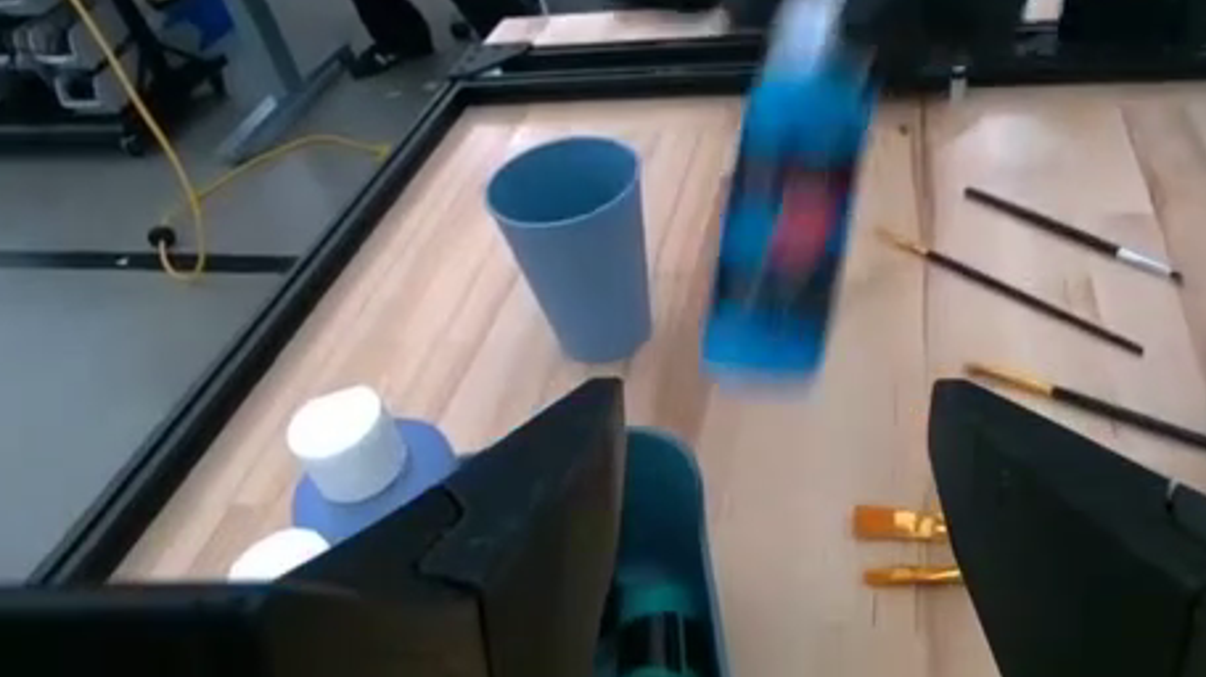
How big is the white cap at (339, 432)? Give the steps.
Real size ≈ 3.2 cm
Edge pixels: (322, 397), (372, 497)
Size in pixels = √((372 − 322)² + (497 − 397)²) = 112 px
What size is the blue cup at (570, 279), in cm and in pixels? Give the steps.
Real size ≈ 12.2 cm
Edge pixels: (559, 142), (577, 360)
Size in pixels = √((577 − 559)² + (360 − 142)²) = 219 px
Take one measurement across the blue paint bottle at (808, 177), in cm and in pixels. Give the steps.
Real size ≈ 3.0 cm
Edge pixels: (736, 164), (856, 187)
Size in pixels = √((856 − 736)² + (187 − 164)²) = 122 px
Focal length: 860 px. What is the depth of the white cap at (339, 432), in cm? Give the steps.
Depth = focal length × real size ÷ size in pixels = 860 × 3.2 ÷ 112 = 24.6 cm
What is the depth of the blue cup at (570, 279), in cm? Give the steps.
Depth = focal length × real size ÷ size in pixels = 860 × 12.2 ÷ 219 = 47.9 cm
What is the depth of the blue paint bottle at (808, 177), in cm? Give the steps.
Depth = focal length × real size ÷ size in pixels = 860 × 3.0 ÷ 122 = 21.1 cm
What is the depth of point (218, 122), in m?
2.83
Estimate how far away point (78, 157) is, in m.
2.77
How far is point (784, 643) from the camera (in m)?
0.34
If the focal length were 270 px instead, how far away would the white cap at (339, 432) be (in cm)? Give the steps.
Depth = focal length × real size ÷ size in pixels = 270 × 3.2 ÷ 112 = 7.7 cm
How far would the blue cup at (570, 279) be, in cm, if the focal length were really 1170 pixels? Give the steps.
Depth = focal length × real size ÷ size in pixels = 1170 × 12.2 ÷ 219 = 65.2 cm
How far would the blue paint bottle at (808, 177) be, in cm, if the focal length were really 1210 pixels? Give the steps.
Depth = focal length × real size ÷ size in pixels = 1210 × 3.0 ÷ 122 = 29.8 cm
